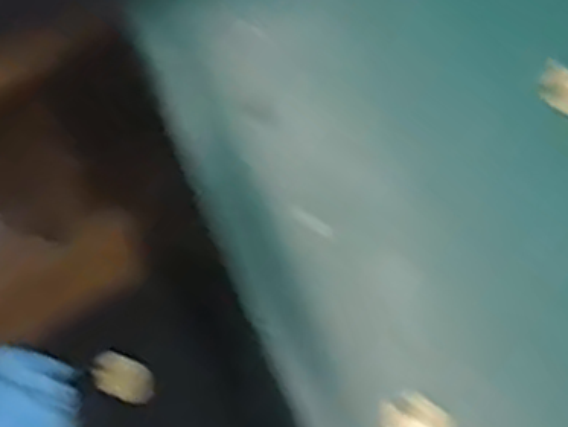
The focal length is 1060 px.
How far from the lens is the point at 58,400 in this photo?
550 millimetres

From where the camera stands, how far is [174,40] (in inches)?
16.45

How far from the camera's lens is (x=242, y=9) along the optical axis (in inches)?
16.90

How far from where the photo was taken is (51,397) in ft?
1.804
